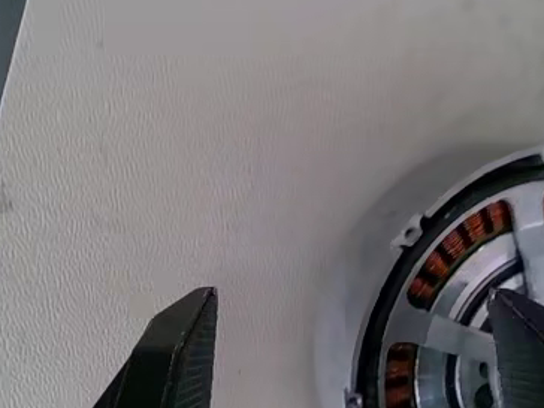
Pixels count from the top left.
Query: is the rotor at <468, 341> closer than 8 centimetres to the camera
Result: no
Query: is point <304, 20> closer than 30 centimetres to the camera
Result: yes
Query: is point <414, 244> closer than 6 centimetres to the camera
Result: no
Query: is point <153, 360> closer than 10 centimetres to the camera
Result: yes
Query: is point <269, 63> closer than 9.7 centimetres to the camera
Result: no
Query: is point <329, 389> closer than 8.8 centimetres to the camera
Result: no
